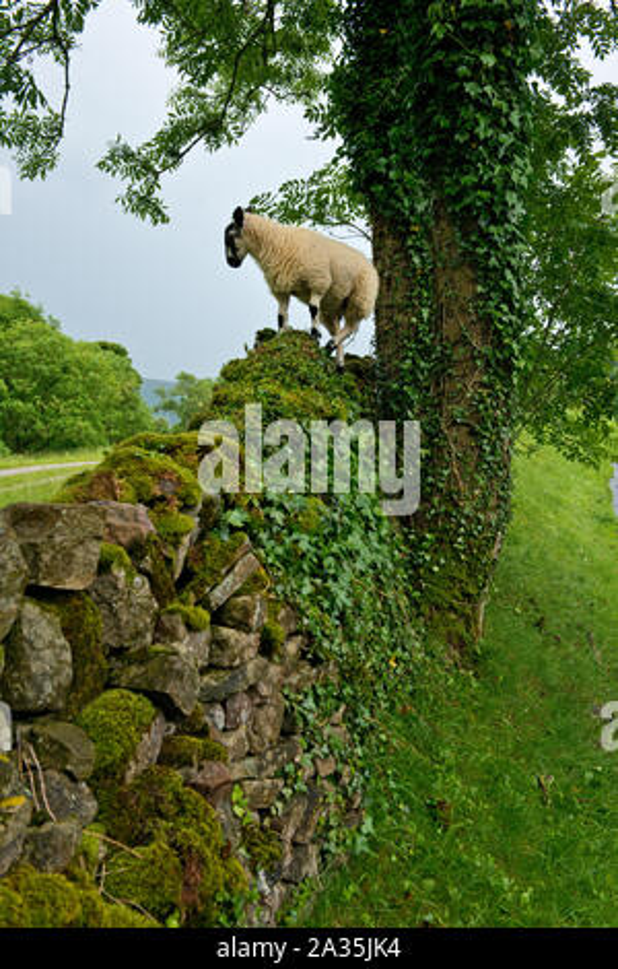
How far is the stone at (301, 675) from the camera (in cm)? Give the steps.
Endpoints: (286, 677), (317, 677)
Physical span ~ 21.5 cm
Span in the image = 317 - 286 = 31 px
Focal length ~ 650 px
Depth = focal length * physical span / span in the image = 650 * 21.5 / 31 = 450.8 cm
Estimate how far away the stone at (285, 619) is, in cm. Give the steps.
Endpoints: (280, 606), (293, 633)
Physical span ~ 20.9 cm
Span in the image = sqrt((293 - 280)**2 + (633 - 606)**2) = 30 px
Depth = focal length * physical span / span in the image = 650 * 20.9 / 30 = 452.8 cm
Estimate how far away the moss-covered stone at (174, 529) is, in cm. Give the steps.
Endpoints: (151, 519), (194, 519)
Physical span ~ 24.3 cm
Span in the image = 194 - 151 = 43 px
Depth = focal length * physical span / span in the image = 650 * 24.3 / 43 = 367.3 cm
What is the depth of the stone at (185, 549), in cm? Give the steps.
Endpoints: (199, 518), (173, 577)
Physical span ~ 36.1 cm
Span in the image = sqrt((199 - 173)**2 + (577 - 518)**2) = 64 px
Depth = focal length * physical span / span in the image = 650 * 36.1 / 64 = 366.6 cm
